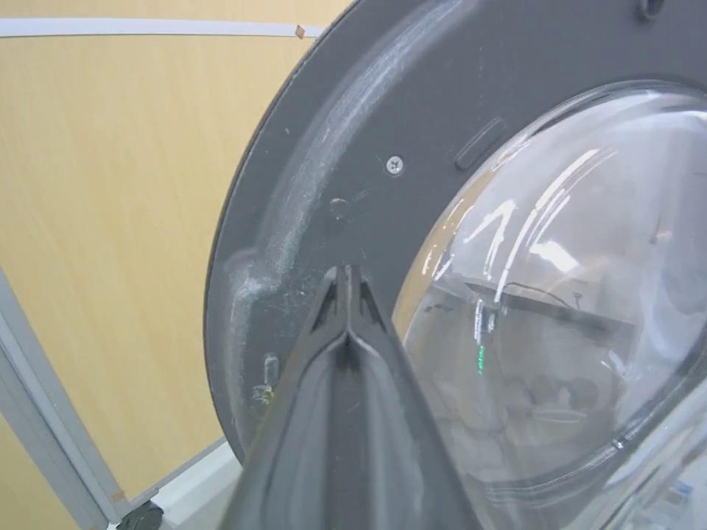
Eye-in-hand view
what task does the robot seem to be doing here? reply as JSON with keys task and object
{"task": "opening or closing a door", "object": "round door with a clear bulging window, like a front-load washer's"}
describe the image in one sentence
A gripper is in front of a round dark grey door with a clear domed window, with a light wood-look panel wall behind it.
What is the Euclidean distance between the wood panel wall @ (71, 221) and the point at (132, 333) in centimetres? Roughly is fine. Format: JSON
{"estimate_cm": 21}
So how far away from us is the wood panel wall @ (71, 221) in this picture in centimetres? Roughly is fine. Format: JSON
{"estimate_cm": 52}
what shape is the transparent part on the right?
It's a rounded, bulging dome.
